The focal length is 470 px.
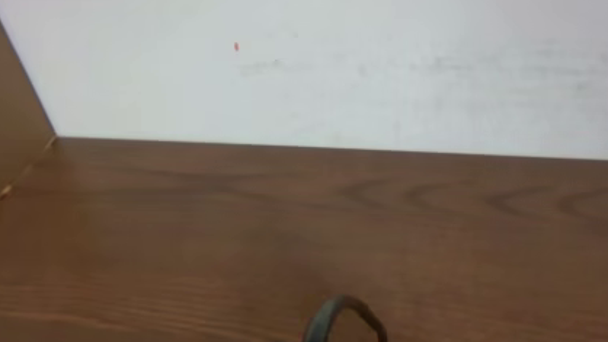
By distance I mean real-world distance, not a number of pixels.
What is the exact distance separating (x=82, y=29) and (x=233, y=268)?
1.359 feet

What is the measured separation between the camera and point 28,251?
0.619 meters

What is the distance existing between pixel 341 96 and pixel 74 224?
42.0cm

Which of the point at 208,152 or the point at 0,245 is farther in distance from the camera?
the point at 208,152

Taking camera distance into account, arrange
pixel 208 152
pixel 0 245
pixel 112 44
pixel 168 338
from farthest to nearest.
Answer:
1. pixel 208 152
2. pixel 112 44
3. pixel 0 245
4. pixel 168 338

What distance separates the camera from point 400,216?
63.4 centimetres

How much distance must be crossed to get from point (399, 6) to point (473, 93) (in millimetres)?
163

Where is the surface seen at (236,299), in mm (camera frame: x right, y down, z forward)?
(-79, 150, 545)

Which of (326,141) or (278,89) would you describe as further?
(326,141)

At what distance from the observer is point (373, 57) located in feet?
2.151

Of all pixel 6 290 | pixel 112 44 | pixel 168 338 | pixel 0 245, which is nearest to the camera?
pixel 168 338

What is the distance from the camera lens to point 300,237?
2.013 ft

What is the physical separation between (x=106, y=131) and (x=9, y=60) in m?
0.172

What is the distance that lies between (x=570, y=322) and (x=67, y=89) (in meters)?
0.775

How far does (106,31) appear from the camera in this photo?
689 millimetres

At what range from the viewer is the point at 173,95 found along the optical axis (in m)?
0.740

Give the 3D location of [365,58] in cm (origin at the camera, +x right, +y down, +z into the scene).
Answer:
(8.4, -15.2, 65.8)

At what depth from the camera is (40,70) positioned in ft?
2.452

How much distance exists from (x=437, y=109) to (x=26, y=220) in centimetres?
61.0

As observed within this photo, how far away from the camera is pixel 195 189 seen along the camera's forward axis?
27.56 inches

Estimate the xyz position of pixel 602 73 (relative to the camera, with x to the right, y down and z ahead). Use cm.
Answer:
(38.8, -12.6, 62.2)

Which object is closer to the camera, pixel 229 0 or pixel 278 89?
pixel 229 0

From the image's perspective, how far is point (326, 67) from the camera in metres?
0.675
